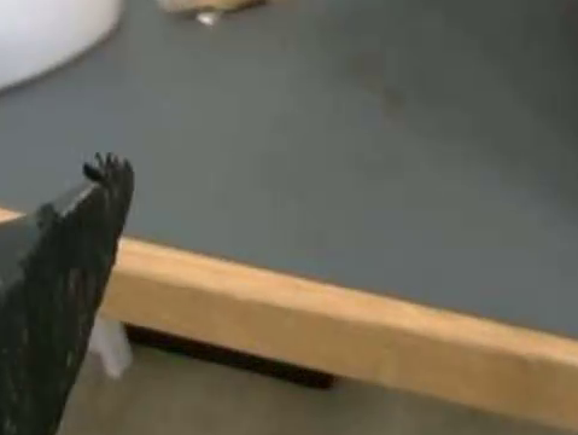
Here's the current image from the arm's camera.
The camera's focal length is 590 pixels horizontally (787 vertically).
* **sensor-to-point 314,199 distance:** 26.9cm
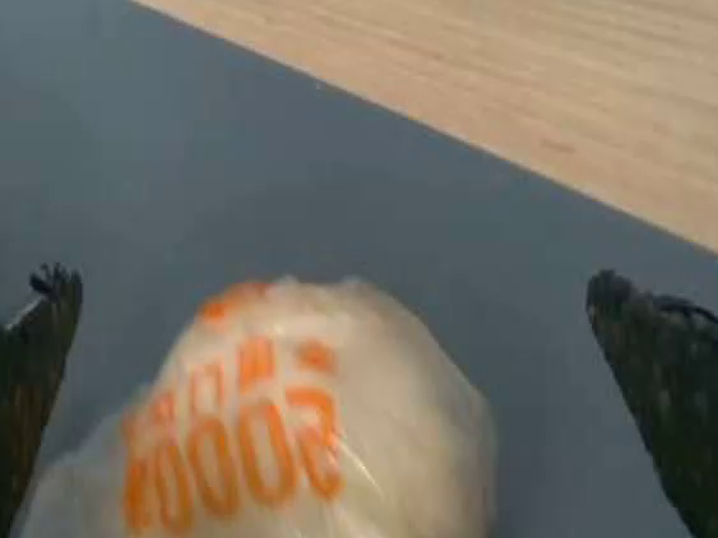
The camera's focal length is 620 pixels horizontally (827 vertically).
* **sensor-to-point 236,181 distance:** 23.3cm
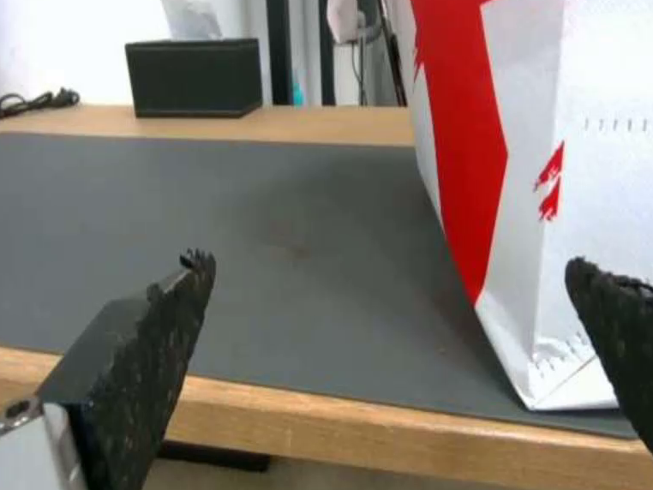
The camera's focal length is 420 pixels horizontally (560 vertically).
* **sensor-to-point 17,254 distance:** 35.1cm
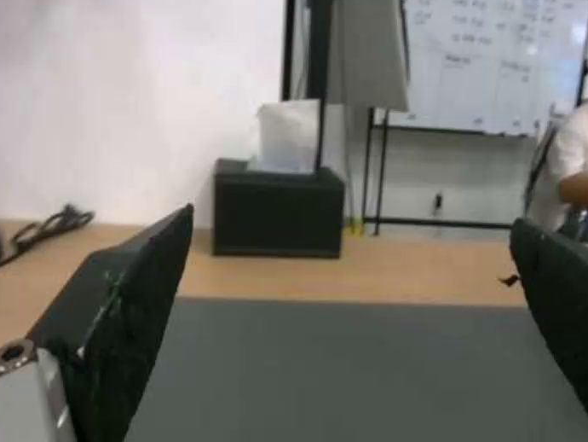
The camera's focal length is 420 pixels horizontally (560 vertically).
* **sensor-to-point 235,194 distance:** 60.5cm
